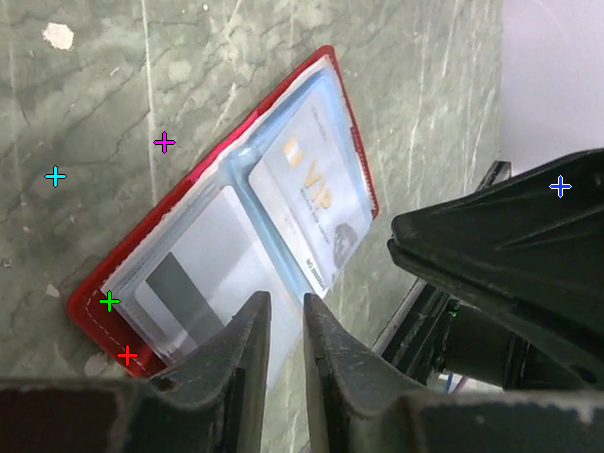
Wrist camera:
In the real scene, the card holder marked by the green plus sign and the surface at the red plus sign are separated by 2.1 cm, point to point.
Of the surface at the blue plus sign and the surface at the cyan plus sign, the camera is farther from the surface at the blue plus sign.
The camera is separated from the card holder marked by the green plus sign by 13.0 cm.
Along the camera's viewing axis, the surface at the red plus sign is 13.8 cm out.
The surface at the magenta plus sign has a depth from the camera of 14.7 cm.
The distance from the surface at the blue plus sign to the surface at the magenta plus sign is 14.2 cm.
